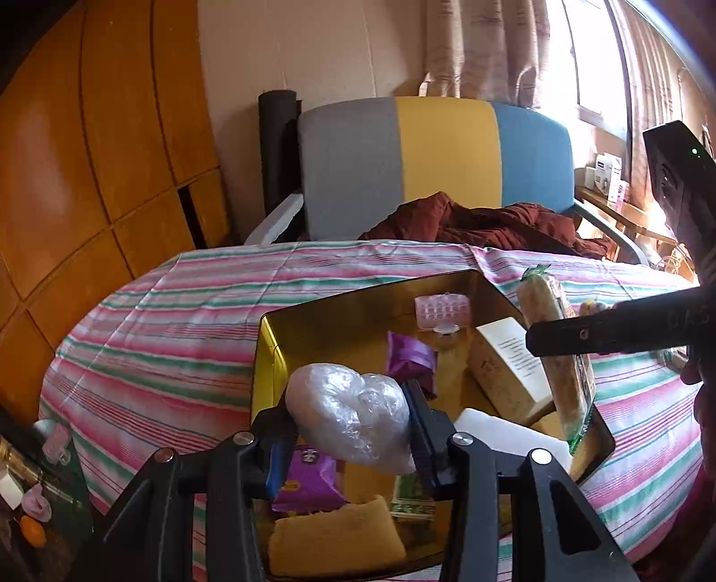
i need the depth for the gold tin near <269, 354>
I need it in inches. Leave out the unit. 11.8
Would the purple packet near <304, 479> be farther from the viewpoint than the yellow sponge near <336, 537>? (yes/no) Yes.
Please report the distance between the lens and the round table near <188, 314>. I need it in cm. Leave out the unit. 41.8
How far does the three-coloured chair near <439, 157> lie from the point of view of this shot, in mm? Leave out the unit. 831
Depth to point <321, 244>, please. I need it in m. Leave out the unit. 0.547
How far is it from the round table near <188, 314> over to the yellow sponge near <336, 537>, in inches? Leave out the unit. 16.7
